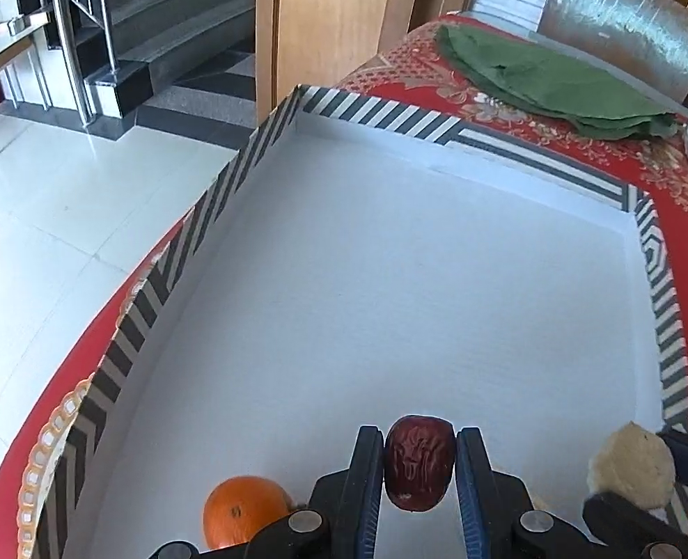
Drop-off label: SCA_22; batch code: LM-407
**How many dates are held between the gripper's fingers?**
One

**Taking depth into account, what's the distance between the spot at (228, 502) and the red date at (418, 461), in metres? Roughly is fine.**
Approx. 0.06 m.

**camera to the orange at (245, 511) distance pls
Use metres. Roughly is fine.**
Approx. 0.11 m.

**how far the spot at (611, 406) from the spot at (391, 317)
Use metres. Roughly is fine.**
Approx. 0.11 m.

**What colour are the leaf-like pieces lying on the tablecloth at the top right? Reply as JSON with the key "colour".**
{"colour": "green"}

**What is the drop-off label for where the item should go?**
SCA_22

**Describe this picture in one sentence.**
A black gripper holds a wrinkled dark red date over a white tray with a striped rim, with an orange fruit and a pale beige item nearby, on a table with a red patterned cloth.

